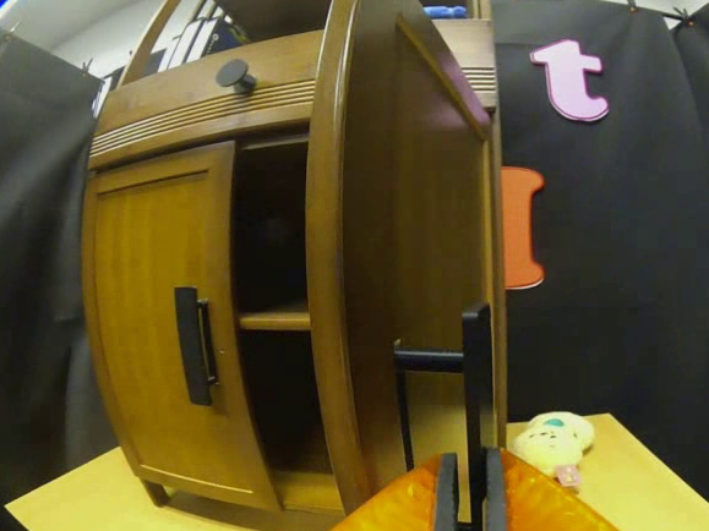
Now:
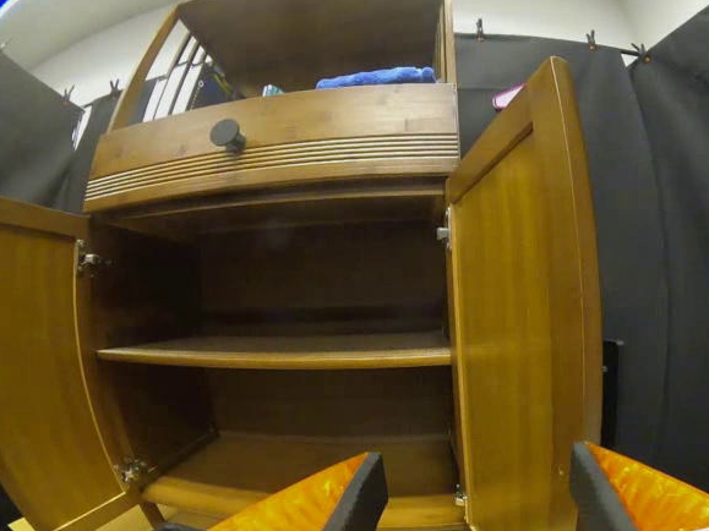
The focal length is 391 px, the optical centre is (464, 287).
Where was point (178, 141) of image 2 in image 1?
[186, 88]
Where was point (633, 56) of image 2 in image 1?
[676, 20]
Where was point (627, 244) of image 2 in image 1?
[674, 210]
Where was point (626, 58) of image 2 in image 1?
[668, 21]
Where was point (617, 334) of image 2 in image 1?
[662, 305]
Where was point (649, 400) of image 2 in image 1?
[691, 379]
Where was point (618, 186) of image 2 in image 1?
[665, 149]
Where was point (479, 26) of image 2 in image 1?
out of view
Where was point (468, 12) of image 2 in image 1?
out of view
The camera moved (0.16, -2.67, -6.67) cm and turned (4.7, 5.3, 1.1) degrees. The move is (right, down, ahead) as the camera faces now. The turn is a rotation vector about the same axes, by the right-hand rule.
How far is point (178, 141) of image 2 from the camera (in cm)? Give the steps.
In image 1: (186, 88)
Lens distortion: too large to triangulate
Depth by eye ~ 41.4 cm
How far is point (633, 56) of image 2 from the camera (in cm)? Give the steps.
In image 1: (676, 20)
Lens distortion: too large to triangulate
Depth by eye ~ 123.8 cm
